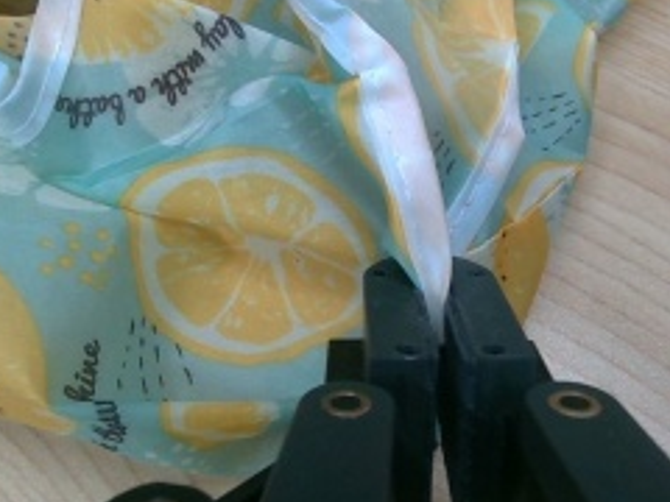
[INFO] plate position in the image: no plate in this image
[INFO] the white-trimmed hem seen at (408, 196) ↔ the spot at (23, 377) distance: 68 mm
